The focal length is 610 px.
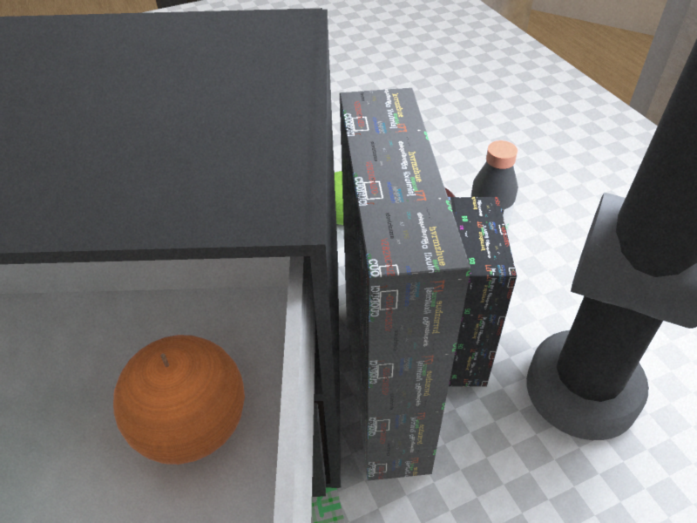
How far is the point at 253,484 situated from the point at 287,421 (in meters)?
0.113

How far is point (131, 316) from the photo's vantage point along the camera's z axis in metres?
0.467

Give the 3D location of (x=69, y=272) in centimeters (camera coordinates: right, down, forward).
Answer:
(-21.5, 0.8, 46.8)

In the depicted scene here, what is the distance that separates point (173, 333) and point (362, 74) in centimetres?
68.7

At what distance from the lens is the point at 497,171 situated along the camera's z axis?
2.036 ft

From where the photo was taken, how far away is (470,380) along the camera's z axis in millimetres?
594

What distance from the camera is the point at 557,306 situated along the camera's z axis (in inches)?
26.40

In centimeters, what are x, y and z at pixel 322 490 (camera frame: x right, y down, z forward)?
(-2.1, 19.1, 50.8)

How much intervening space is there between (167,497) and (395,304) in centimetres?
18.1

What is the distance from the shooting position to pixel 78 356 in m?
0.442

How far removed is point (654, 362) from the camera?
0.619 meters

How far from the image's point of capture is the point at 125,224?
327mm

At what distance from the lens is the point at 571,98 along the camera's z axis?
3.130 ft

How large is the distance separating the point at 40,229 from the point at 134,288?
6.38 inches

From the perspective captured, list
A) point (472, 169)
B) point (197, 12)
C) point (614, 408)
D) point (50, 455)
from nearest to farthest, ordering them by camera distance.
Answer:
point (50, 455)
point (197, 12)
point (614, 408)
point (472, 169)

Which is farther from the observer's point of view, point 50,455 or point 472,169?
point 472,169

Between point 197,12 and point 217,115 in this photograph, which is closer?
point 217,115

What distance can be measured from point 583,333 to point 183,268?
0.331 meters

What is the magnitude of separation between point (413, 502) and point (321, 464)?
0.106 m

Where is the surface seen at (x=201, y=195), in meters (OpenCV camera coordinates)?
(-0.083, -0.037, 0.343)

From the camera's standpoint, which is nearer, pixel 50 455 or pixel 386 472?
pixel 50 455

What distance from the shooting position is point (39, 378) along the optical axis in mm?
430

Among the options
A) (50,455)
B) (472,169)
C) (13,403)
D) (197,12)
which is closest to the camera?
(50,455)
